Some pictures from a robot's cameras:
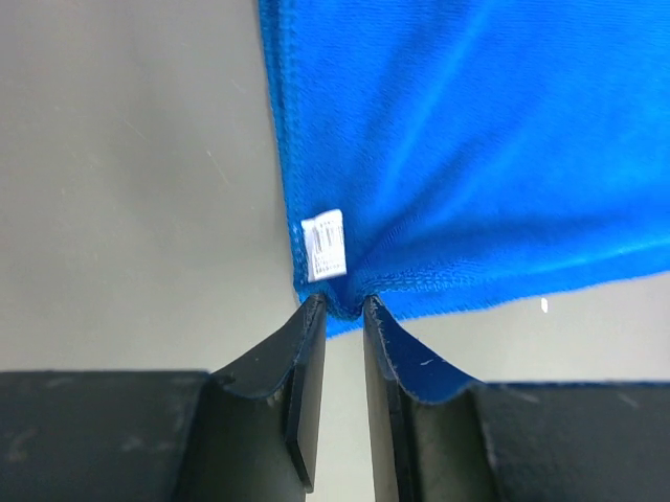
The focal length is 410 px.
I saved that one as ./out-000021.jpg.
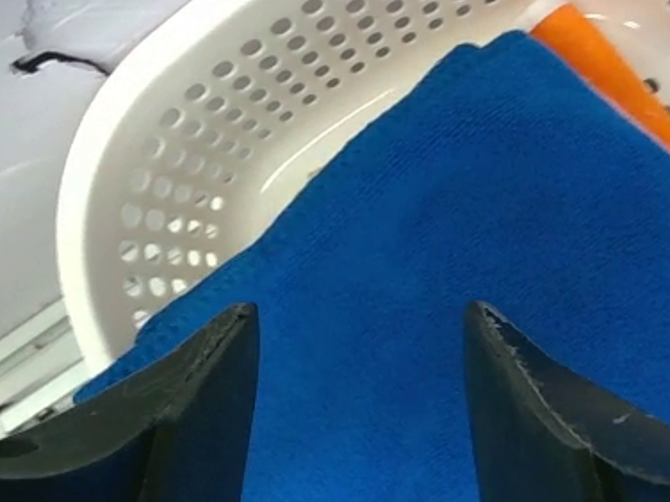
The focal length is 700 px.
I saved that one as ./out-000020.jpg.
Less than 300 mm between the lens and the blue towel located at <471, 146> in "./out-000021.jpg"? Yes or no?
Yes.
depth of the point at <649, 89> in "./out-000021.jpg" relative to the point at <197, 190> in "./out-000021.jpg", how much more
31 mm.
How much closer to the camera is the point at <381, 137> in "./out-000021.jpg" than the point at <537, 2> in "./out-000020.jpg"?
83 mm.
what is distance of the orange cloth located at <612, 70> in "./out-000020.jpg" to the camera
233 mm.
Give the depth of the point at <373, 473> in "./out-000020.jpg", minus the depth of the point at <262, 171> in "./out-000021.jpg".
43 mm.
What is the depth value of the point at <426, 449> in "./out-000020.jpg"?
197 mm.
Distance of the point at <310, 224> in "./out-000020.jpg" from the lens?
195 mm.
